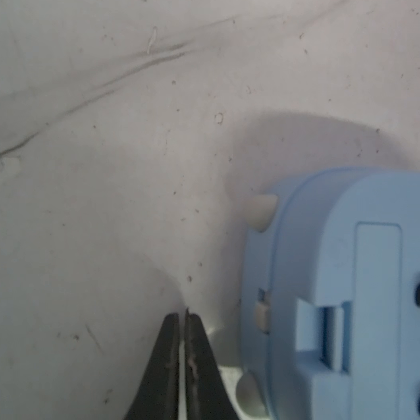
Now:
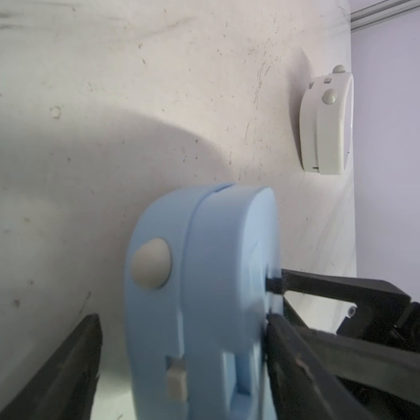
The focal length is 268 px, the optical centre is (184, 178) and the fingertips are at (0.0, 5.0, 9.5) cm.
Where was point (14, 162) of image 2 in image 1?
[187, 163]
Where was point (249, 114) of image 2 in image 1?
out of view
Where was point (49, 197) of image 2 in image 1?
[214, 193]
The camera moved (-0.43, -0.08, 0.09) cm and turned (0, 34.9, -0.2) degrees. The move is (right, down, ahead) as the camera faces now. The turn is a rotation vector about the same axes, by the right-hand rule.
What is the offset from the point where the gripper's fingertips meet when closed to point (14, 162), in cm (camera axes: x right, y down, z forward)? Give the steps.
Match in image 1: (187, 163)
Lens distortion: small
Without the rotation = (187, 163) rotated by (0, -34.9, 0.2) degrees = (2, 160)
Disparity in x = 2 − 14 = -12 px
Pixels from centre = 2 − 184 = -182 px
Depth = (focal length × move right − pixels from centre × move ahead) ÷ disparity = (268 × (-0.43) − (-182) × 0.09) ÷ (-12) = (-115.24 − (-16.38)) ÷ (-12) = -98.86 ÷ (-12) = 8.2 cm
Right of the camera = (x − centre x) × depth ÷ focal length = (14 − 184) × 8.2 ÷ 268 = -5.2 cm
Down from the camera = (y − centre y) × depth ÷ focal length = (162 − 178) × 8.2 ÷ 268 = -0.5 cm
From the fingertips = (right, down, depth) − fingertips = (-5.2, -0.5, 8.2) − (0.0, 5.0, 9.5) = (-5.2, -5.5, -1.3) cm
Between the fingers? no
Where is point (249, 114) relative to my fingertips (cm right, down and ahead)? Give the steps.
Match in image 1: out of view, so can't triangulate
Estimated depth ≈ 20.6 cm
Right of the camera ≈ 5.0 cm
Down from the camera ≈ -4.6 cm
From the fingertips = (right, down, depth) − fingertips = (5.0, -4.6, 20.6) − (0.0, 5.0, 9.5) = (5.0, -9.6, 11.1) cm
Between the fingers? no
